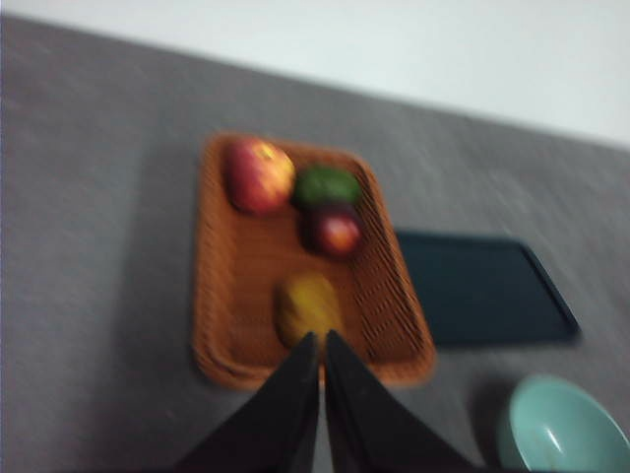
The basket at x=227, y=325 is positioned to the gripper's left.
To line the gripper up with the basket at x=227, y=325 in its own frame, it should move 82mm left and 135mm down.
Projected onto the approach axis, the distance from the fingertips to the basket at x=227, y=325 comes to 229mm.
